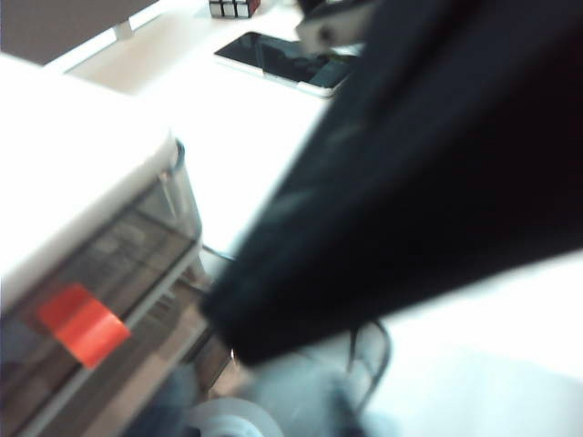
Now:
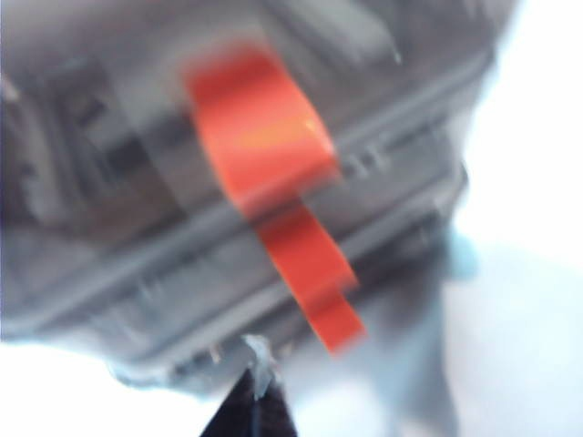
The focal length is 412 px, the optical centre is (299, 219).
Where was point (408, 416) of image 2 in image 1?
out of view
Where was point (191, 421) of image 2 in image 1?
out of view
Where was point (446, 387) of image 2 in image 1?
out of view
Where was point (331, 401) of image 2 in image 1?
out of view
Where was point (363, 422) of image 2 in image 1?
out of view
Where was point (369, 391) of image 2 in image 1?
out of view
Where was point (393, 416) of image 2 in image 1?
out of view
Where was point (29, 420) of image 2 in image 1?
out of view
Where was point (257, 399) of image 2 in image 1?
on the gripper
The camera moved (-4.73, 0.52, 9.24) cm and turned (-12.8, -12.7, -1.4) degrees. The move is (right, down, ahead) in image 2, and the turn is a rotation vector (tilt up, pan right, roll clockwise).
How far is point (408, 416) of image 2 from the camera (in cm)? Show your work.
Match in image 1: out of view, so can't triangulate
Estimated depth: about 15.0 cm
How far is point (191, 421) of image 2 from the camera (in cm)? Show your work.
Match in image 1: out of view, so can't triangulate
Estimated depth: about 16.3 cm
